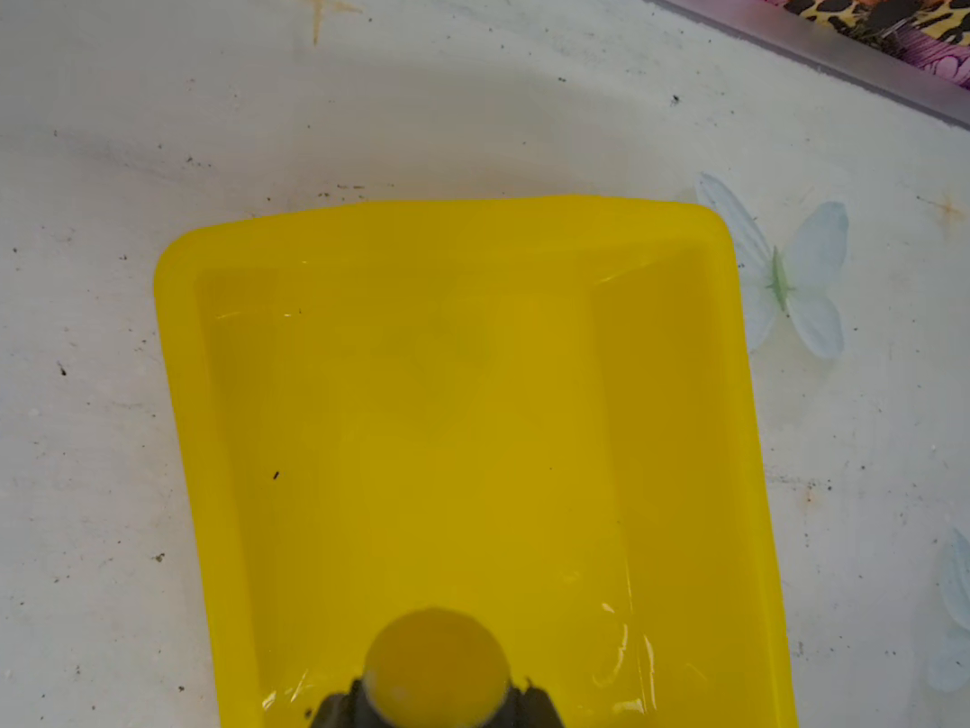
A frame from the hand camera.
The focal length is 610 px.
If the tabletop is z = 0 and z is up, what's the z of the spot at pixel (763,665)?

7.5 cm.

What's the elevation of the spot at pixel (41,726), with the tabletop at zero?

0.0 cm.

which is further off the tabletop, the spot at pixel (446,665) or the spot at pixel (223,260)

The spot at pixel (446,665).

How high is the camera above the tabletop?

23.0 cm.

